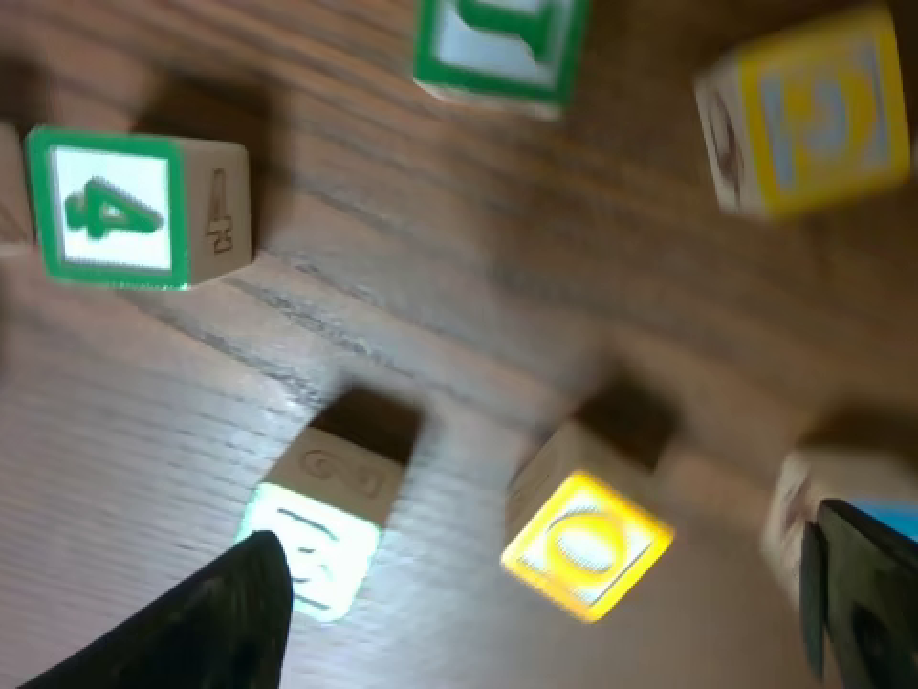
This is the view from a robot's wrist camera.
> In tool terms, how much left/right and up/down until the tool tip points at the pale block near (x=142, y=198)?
76 mm to the left, 46 mm up.
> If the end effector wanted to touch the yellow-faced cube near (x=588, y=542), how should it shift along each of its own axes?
13 mm to the right, 30 mm down, 39 mm forward.
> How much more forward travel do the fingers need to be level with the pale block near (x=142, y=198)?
~50 mm.
